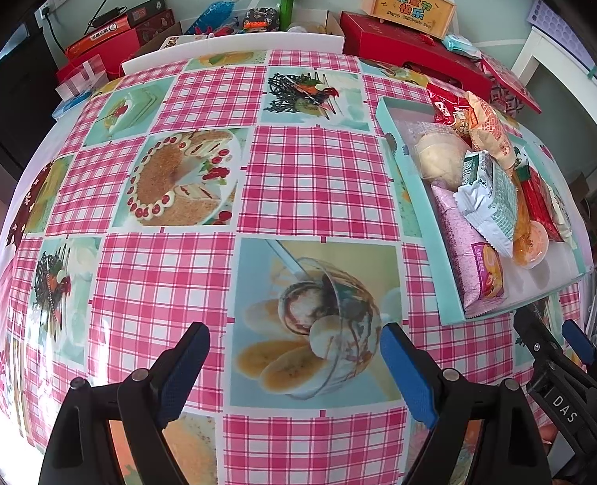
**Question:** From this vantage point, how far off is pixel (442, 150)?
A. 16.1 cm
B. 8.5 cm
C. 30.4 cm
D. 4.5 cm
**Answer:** A.

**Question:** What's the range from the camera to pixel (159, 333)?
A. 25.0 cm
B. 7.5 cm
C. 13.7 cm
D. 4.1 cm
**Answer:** C.

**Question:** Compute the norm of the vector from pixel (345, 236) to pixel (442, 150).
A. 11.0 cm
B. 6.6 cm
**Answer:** A.

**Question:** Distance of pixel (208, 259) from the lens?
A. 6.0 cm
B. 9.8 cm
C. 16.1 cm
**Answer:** C.

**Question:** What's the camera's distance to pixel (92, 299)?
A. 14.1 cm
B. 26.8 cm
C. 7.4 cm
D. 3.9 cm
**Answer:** A.

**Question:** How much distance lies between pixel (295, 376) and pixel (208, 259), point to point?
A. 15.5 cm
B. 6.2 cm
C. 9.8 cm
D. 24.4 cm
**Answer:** C.

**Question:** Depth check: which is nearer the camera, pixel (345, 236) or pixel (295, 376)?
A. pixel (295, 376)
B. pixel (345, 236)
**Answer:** A.

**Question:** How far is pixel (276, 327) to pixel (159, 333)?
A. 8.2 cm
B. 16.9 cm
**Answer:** A.

